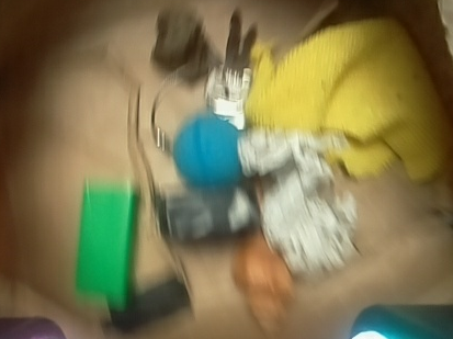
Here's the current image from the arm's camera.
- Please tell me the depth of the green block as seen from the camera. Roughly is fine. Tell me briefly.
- 8 in.
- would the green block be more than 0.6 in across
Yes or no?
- yes
